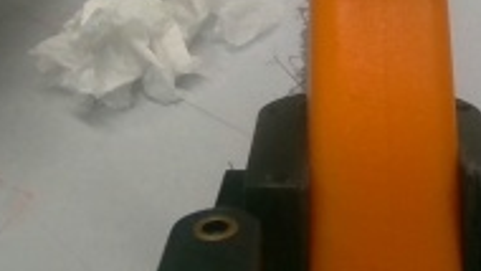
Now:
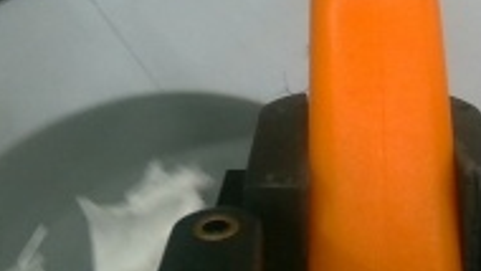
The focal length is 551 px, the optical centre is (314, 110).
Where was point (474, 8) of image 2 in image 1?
out of view
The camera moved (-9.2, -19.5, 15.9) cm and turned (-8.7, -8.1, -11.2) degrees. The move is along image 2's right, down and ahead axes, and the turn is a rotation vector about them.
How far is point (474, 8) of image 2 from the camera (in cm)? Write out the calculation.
In image 1: out of view, so can't triangulate
Estimated depth ≈ 28.1 cm
